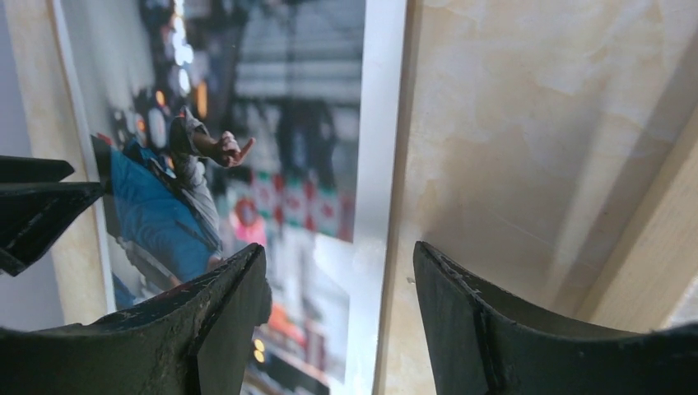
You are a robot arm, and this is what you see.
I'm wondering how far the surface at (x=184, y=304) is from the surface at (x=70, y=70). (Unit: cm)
It comes to 31.4cm.
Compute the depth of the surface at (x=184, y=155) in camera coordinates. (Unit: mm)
Estimated at 225mm.
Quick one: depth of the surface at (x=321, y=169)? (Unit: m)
Approximately 0.166m.
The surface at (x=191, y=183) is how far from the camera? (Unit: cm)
Looks like 22.8cm.
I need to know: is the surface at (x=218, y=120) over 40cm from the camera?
No
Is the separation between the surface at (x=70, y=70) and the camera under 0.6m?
Yes
